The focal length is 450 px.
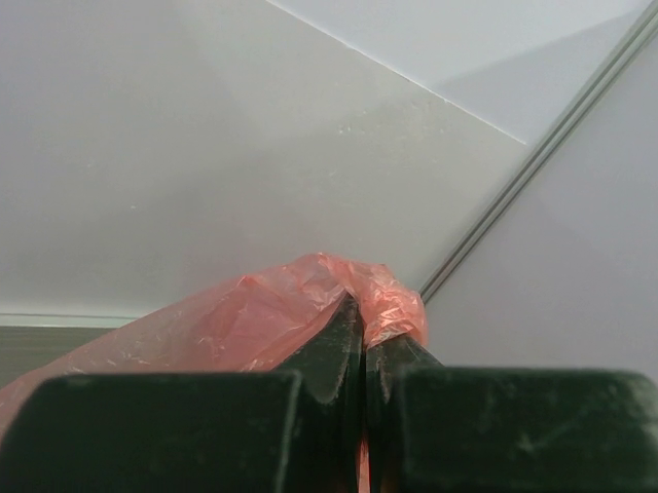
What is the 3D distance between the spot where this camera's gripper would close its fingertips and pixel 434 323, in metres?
1.007

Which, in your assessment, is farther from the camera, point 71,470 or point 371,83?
point 371,83

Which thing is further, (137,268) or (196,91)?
(137,268)

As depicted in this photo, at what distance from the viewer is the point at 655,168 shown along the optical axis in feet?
2.446

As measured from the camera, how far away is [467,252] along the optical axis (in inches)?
41.23

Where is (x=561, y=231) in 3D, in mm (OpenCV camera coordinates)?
(480, -31, 872)

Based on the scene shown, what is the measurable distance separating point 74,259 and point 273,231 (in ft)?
1.034

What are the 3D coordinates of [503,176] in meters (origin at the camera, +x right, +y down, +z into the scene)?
(0.385, -0.156, 0.950)

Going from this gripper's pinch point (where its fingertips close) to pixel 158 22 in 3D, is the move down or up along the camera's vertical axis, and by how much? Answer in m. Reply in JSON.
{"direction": "up", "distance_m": 0.286}

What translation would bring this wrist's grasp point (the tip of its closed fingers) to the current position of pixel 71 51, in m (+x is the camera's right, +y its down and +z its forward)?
(-0.307, -0.244, 0.390)

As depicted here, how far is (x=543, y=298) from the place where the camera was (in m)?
0.882

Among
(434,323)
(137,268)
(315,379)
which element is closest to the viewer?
(315,379)

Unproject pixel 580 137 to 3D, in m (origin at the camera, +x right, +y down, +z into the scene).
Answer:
(0.519, -0.227, 0.870)

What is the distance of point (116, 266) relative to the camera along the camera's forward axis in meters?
0.759

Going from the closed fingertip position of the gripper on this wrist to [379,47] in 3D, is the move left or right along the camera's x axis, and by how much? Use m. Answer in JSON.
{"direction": "right", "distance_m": 0.065}

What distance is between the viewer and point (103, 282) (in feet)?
2.534

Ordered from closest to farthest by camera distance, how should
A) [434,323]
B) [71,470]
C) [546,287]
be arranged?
1. [71,470]
2. [546,287]
3. [434,323]

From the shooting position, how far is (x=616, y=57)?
2.676ft

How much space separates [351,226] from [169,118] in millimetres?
394

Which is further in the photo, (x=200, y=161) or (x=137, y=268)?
(x=137, y=268)

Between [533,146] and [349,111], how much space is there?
450mm

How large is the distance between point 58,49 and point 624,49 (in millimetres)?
936

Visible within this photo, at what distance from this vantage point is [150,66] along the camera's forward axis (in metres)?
0.577

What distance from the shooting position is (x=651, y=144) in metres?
0.758

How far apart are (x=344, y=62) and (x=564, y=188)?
53.8 centimetres

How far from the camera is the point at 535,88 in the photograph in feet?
2.671

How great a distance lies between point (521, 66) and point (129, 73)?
634 mm
